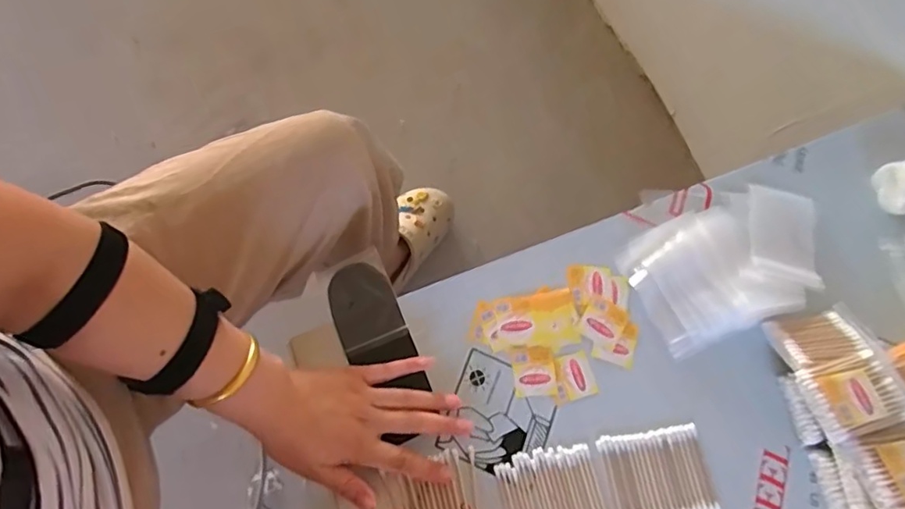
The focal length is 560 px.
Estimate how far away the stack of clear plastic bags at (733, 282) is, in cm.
55.6
